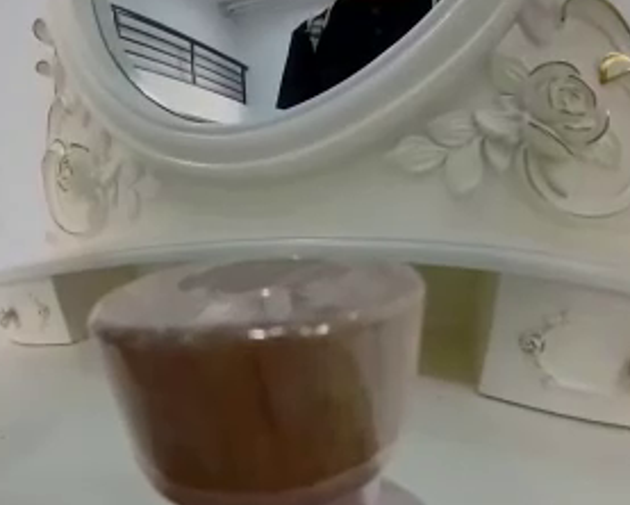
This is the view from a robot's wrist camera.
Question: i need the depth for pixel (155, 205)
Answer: 37.8 centimetres

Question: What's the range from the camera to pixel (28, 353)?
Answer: 30.0 centimetres

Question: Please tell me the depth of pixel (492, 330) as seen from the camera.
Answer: 17.9 centimetres

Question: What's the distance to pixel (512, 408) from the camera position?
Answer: 17.1 centimetres

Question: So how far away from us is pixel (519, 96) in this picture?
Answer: 24.7 centimetres

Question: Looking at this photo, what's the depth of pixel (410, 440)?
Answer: 15.6 centimetres

